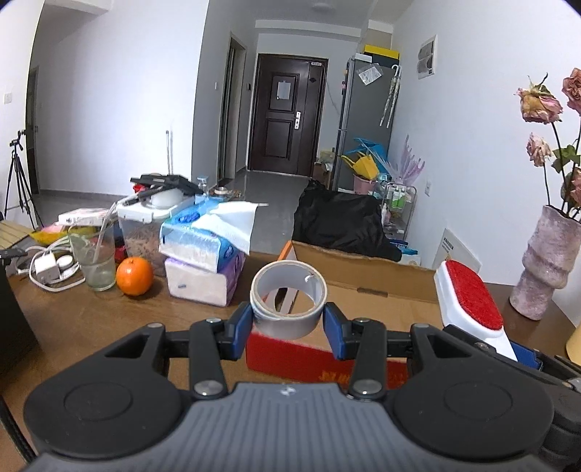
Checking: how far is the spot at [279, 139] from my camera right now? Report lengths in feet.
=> 14.5
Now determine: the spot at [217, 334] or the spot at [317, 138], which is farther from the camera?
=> spot at [317, 138]
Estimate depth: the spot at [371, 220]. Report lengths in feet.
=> 4.8
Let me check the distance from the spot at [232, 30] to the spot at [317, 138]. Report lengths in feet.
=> 7.6
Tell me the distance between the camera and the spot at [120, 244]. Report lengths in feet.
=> 1.5
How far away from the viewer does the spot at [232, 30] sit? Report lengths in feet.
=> 8.5
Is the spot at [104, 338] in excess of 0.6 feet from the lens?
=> yep
